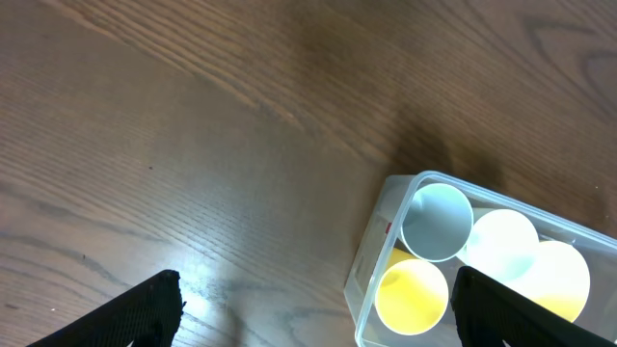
distance left right from fingers to the container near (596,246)? -> Right: 30.3 cm
Measured only along the gripper's pointing direction, how far away from the fingertips is the white cup near (438,222)? -> Roughly 22.4 cm
how far do the fingers have to go forward to get to the container -> Roughly 19.3 cm
